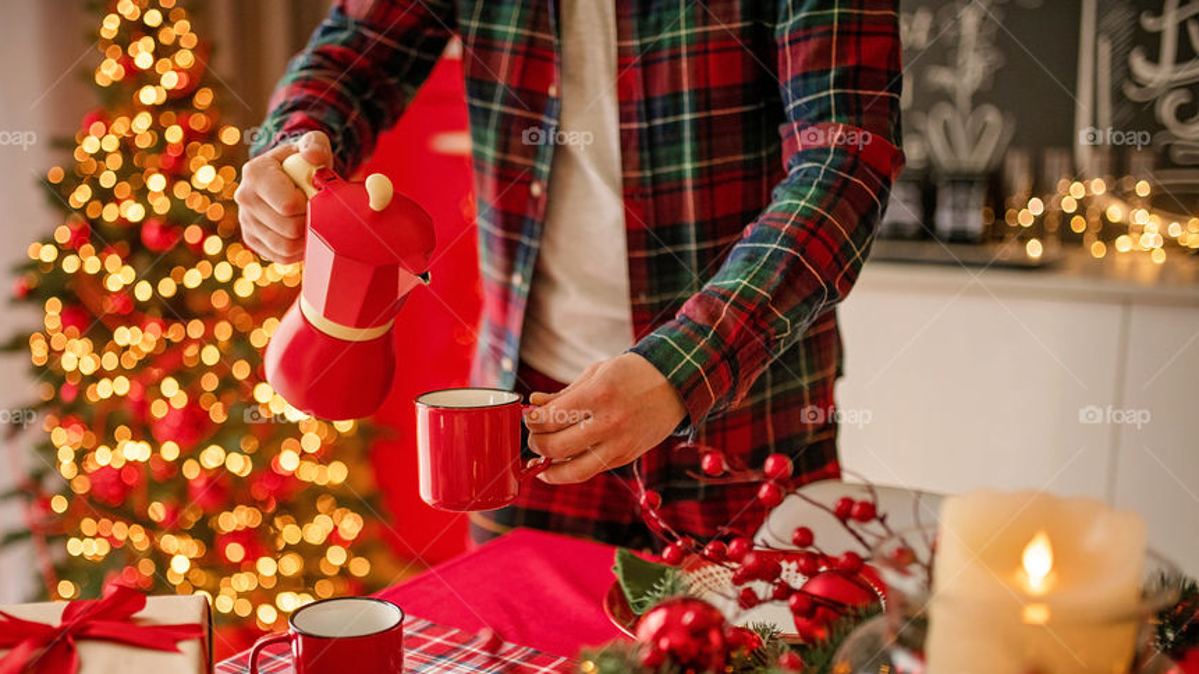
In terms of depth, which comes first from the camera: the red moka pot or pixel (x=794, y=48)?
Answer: the red moka pot
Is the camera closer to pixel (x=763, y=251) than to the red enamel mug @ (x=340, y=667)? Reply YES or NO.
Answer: NO
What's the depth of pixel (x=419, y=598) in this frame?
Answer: roughly 4.9 feet
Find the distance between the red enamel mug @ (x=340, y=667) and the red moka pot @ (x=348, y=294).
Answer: roughly 0.9 feet
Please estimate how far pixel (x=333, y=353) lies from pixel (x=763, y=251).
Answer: roughly 1.4 feet
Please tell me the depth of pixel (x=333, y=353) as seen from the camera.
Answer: roughly 4.3 feet
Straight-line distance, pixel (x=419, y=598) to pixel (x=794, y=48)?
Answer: roughly 2.1 feet
